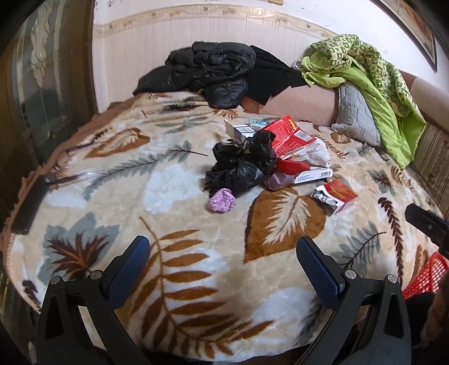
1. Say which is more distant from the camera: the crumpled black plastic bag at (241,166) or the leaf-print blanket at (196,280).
The crumpled black plastic bag
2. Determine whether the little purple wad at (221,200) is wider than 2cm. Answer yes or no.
Yes
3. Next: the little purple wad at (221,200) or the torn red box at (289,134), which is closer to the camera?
The little purple wad
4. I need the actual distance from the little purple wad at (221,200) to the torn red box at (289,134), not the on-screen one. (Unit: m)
~0.153m
